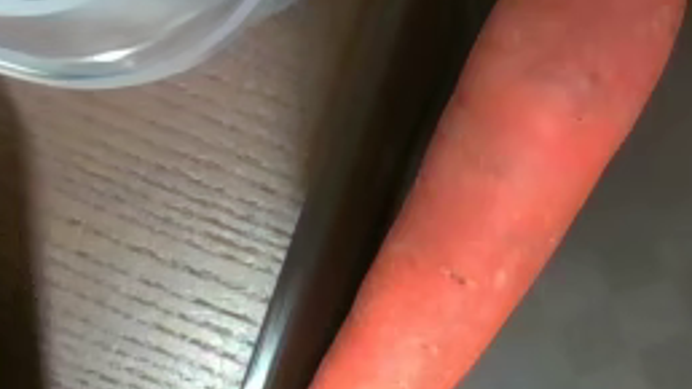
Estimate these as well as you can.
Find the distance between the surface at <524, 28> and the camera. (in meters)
0.140 meters.
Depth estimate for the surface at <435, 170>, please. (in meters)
0.148 meters.
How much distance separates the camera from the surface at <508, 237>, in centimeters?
14.3 centimeters.
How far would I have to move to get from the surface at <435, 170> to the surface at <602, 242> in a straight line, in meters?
0.044 meters.
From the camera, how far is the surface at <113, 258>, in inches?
7.2 inches.
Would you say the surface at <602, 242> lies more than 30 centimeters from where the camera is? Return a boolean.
False
